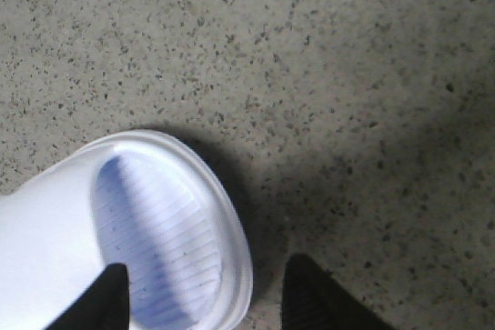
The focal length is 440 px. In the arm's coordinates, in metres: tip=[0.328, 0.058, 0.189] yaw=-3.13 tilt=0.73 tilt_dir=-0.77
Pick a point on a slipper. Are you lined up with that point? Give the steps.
Slipper: pixel (134, 200)
Where the gripper would land, going straight down: (298, 269)
Gap right in the image ≈ -0.063 m
Gap up in the image ≈ 0.029 m
Image right, in the arm's axes = (cos(yaw), sin(yaw)) = (cos(-3.13), sin(-3.13)) = (-1.000, -0.012)
Image up, in the arm's axes = (-sin(yaw), cos(yaw)) = (0.012, -1.000)
Move = gap right × image right + gap up × image up = -0.063 × (-1.000, -0.012) + 0.029 × (0.012, -1.000) = (0.063, -0.028) m
Target = tip + move = (0.328, 0.058) + (0.063, -0.028) = (0.391, 0.030) m
Length of the move = √(0.063² + (-0.028)²) = 0.069 m
Lined up (within 0.02 m)? 0.069 ≥ 0.02, so no
